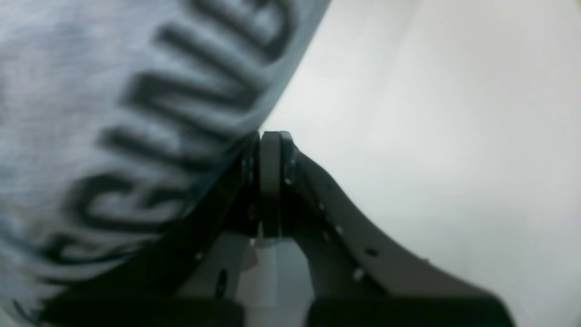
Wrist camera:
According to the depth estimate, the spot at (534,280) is 13.7 centimetres from the camera.
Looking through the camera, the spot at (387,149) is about 12.5 centimetres away.
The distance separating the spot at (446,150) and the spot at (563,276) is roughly 10.3 centimetres.
